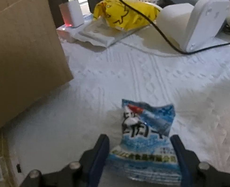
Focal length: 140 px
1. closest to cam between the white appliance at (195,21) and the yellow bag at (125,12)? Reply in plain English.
It looks like the white appliance is nearer.
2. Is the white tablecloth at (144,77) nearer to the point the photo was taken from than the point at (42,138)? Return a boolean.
false
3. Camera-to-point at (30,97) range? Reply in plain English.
Depth: 14.4 cm.
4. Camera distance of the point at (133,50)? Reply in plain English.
22.0 cm, roughly.
